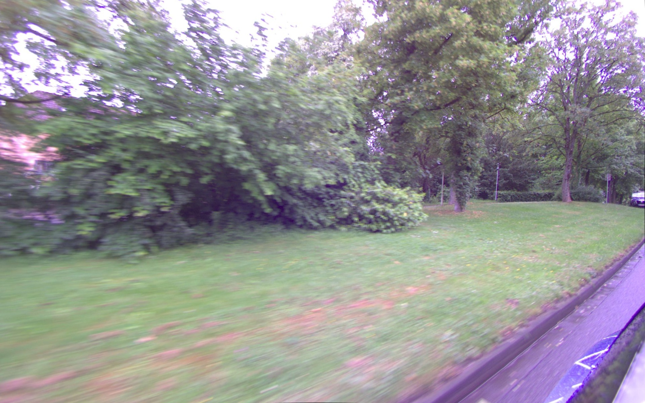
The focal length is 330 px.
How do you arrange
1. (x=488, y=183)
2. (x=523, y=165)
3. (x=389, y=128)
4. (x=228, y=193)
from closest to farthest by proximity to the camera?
(x=228, y=193)
(x=389, y=128)
(x=523, y=165)
(x=488, y=183)

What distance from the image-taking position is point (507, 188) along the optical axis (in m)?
38.0

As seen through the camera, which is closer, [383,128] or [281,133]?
[281,133]

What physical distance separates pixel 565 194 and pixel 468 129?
54.4 ft

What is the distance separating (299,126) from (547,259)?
6.47 m

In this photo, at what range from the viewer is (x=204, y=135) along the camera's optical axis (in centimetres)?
688

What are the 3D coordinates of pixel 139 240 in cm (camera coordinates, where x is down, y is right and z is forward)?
(77, -331, 617)

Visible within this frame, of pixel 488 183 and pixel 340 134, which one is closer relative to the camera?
pixel 340 134

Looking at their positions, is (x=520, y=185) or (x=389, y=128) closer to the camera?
(x=389, y=128)

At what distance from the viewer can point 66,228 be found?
609 centimetres

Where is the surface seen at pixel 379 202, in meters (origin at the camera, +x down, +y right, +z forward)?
(0.13, 1.86, 10.19)

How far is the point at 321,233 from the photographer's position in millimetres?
9528

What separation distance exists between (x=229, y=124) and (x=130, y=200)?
2.32m

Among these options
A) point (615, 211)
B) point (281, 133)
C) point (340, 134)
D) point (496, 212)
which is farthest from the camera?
point (615, 211)

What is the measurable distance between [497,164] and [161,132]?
138ft

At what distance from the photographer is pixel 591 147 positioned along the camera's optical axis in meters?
28.7

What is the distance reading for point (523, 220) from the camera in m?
14.1

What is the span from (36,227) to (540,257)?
1000cm

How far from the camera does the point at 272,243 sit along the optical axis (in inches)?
311

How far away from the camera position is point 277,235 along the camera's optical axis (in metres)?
8.94

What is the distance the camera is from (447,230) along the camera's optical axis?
10662 mm

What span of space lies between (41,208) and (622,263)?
1195cm

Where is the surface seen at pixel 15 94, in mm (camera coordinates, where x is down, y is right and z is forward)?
(-3145, -9547, 10536)
